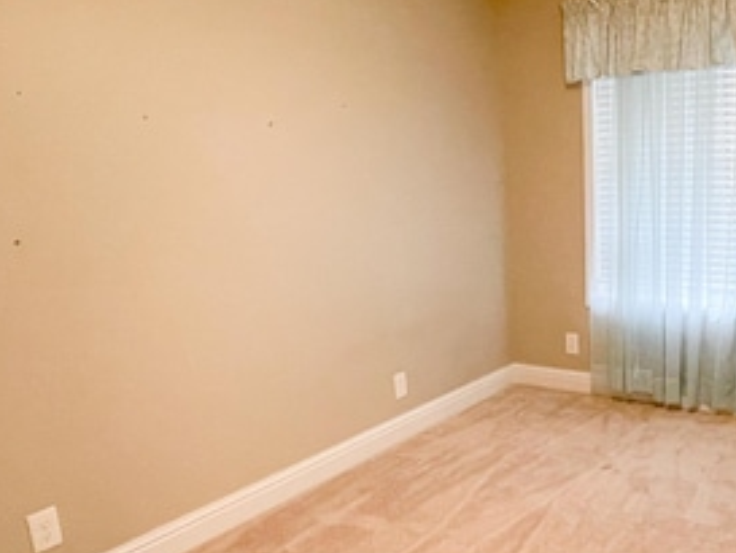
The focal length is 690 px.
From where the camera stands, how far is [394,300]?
3.31 metres

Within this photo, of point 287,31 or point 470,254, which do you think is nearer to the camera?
point 287,31

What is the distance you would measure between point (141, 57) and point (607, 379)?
103 inches

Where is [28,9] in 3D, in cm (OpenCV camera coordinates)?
(-88, -72, 223)

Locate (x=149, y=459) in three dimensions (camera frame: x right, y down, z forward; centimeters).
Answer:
(-69, 63, 250)

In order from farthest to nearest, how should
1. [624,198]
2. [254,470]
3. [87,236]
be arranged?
[624,198] > [254,470] > [87,236]

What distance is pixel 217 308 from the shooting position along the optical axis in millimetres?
2670

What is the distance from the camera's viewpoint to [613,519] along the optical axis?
2340 millimetres

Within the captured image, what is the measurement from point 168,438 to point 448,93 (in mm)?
2091

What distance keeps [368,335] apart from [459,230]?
836 millimetres

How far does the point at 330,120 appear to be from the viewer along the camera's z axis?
300cm

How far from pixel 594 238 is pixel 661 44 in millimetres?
1025

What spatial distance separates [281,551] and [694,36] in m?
2.79

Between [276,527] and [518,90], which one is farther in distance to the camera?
[518,90]

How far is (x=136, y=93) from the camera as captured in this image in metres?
2.45

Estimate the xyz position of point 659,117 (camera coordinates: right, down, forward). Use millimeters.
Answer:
(1439, -783, 3188)

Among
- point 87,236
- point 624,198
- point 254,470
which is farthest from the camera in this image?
point 624,198

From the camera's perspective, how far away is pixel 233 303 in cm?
272

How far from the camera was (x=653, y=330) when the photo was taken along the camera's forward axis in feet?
11.0

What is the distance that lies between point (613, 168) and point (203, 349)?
2.17 meters

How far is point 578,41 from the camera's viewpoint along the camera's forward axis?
341 centimetres

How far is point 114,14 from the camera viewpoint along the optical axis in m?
2.40
